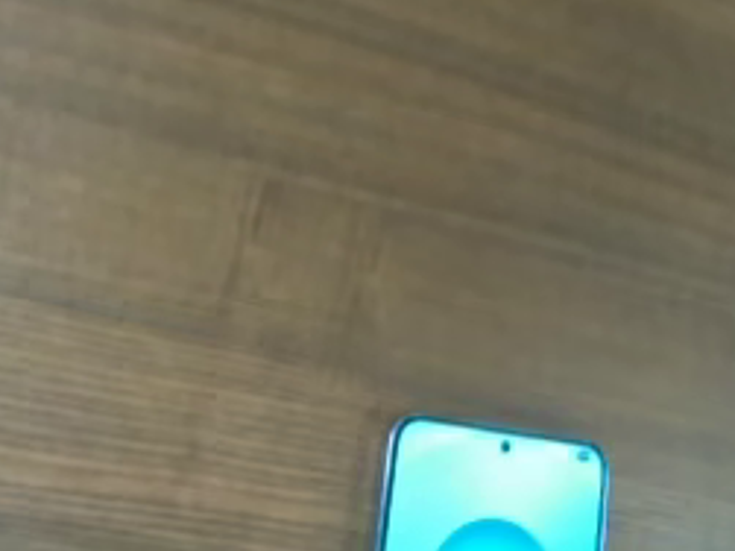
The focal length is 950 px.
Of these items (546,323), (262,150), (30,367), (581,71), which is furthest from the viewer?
(581,71)

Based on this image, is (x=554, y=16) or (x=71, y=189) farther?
(x=554, y=16)

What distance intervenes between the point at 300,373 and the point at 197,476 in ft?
0.128

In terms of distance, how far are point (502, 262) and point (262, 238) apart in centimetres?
7.6

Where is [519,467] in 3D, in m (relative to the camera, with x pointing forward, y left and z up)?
(0.274, -0.044, -0.056)

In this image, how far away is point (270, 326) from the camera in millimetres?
267

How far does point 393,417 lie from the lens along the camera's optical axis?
27.4cm

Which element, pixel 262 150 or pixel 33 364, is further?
pixel 262 150

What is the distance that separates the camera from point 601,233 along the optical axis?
0.310 meters

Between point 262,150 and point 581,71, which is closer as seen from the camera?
point 262,150

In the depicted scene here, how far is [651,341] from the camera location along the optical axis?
0.309m

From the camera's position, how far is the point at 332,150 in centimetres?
28.3

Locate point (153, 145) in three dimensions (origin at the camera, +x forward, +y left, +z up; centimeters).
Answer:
(26.5, 5.9, 3.6)

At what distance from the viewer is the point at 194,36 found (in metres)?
0.275

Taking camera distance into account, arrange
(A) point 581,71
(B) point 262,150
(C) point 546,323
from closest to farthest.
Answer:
1. (B) point 262,150
2. (C) point 546,323
3. (A) point 581,71

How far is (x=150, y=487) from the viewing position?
0.815 ft

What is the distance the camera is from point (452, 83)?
301 mm

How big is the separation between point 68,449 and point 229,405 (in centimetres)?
4.2

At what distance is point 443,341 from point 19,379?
0.118m

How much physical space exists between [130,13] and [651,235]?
0.179 meters

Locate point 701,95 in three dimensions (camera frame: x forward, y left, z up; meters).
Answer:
(0.335, -0.120, 0.065)

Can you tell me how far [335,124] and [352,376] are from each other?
0.246ft

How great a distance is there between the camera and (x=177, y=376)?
0.839 feet
